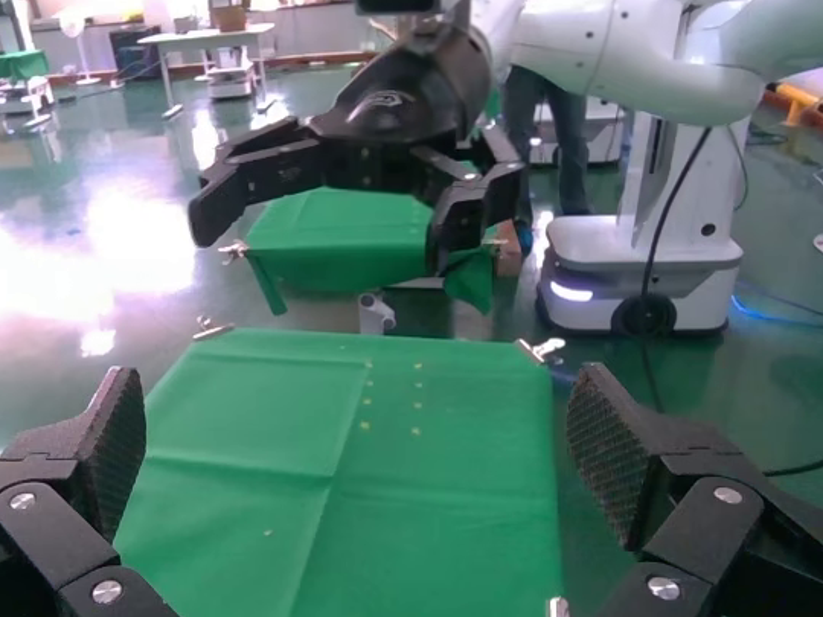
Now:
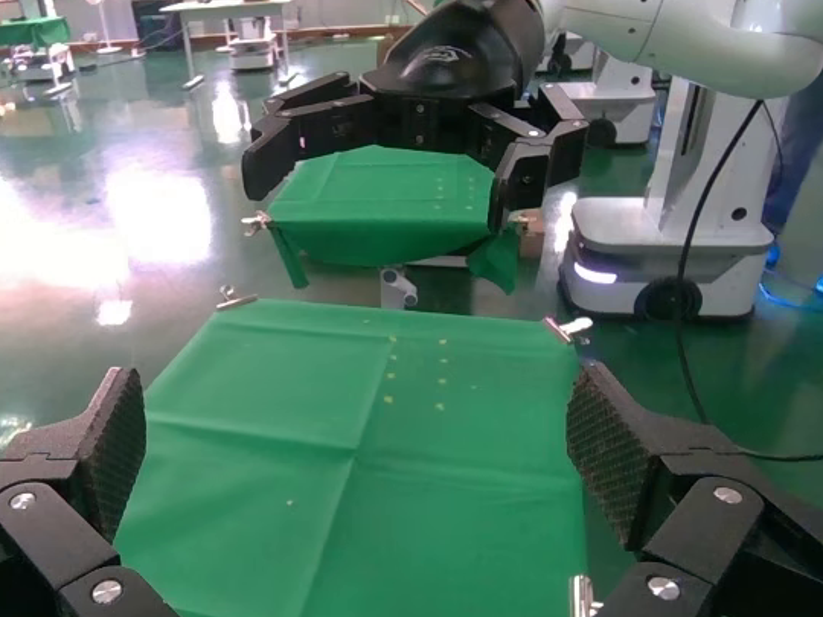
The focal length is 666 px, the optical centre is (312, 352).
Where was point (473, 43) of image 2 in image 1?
[416, 87]
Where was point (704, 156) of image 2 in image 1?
[670, 174]
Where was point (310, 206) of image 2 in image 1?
[287, 233]
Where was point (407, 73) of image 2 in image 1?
[353, 118]
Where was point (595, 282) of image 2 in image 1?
[571, 300]
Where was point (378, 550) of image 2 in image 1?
[356, 578]
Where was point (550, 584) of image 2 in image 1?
[528, 605]
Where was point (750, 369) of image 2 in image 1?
[726, 381]
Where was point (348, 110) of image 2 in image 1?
[294, 155]
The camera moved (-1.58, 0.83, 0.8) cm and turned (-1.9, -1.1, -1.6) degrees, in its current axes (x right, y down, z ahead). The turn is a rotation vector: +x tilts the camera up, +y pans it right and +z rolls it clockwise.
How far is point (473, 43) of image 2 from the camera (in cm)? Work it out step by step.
Same point in image 1: (416, 87)
Lens distortion: small
Without the rotation = (416, 87) rotated by (1.9, 1.1, 1.6) degrees = (438, 63)
Shift in x = 438 - 473 = -35 px
Pixels from centre = 438 - 312 = 126 px
Depth = (focal length * move right - pixels from centre * move ahead) / shift = (666 * (-1.58) - 126 * 0.8) / (-35) = (-1052.28 - 100.8) / (-35) = -1153.08 / (-35) = 32.9 cm
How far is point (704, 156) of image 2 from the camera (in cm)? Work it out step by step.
Same point in image 1: (670, 174)
Lens distortion: small
Without the rotation = (670, 174) rotated by (1.9, 1.1, 1.6) degrees = (695, 159)
Shift in x = 695 - 704 = -9 px, too small to triangulate
Estimated depth ≈ 180.3 cm
